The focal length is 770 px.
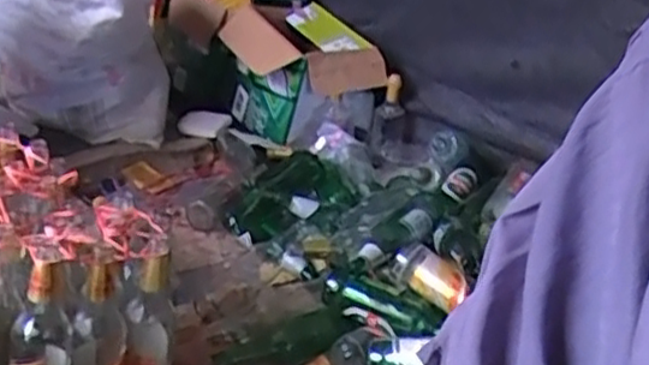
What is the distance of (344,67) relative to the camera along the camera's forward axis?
168.7 centimetres

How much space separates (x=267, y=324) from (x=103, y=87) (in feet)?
2.144

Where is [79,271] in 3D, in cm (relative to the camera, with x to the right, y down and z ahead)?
(-32.4, 11.9, 101.9)

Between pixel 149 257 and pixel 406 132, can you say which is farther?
pixel 406 132

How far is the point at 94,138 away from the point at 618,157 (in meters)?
1.421

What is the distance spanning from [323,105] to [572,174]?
4.716 feet

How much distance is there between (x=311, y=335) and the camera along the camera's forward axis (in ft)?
3.857

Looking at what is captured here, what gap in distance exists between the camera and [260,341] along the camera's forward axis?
1164mm

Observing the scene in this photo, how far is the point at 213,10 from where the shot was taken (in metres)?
1.833

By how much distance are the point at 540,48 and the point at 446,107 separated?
11.69 inches

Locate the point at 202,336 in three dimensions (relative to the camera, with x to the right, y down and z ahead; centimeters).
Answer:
(-18.4, 23.3, 116.3)

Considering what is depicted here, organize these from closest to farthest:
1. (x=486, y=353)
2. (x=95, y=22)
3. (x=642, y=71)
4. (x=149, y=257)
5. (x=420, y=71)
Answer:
(x=642, y=71), (x=486, y=353), (x=149, y=257), (x=95, y=22), (x=420, y=71)

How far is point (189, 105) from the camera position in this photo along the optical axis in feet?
5.899

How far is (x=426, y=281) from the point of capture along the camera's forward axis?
114.6 cm

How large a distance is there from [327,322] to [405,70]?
0.779 metres

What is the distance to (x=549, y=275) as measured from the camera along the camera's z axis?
11.63 inches

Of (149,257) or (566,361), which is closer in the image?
(566,361)

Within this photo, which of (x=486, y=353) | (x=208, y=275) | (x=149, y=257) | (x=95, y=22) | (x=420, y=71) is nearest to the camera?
(x=486, y=353)

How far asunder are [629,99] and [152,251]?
752 mm

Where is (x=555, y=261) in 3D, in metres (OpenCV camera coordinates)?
(0.088, 0.030, 0.296)

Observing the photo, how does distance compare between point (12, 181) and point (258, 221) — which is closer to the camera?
point (12, 181)

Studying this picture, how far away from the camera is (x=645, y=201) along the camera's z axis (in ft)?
0.876

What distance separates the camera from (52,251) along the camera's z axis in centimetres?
87.5
